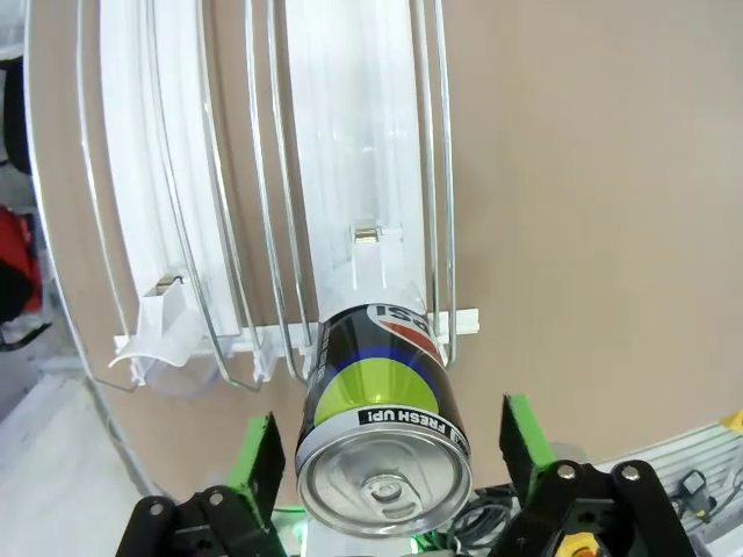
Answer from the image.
Give me the width of the can near (383, 396), please. Use a full sentence.
The estimated width of the can near (383, 396) is 5.0 cm.
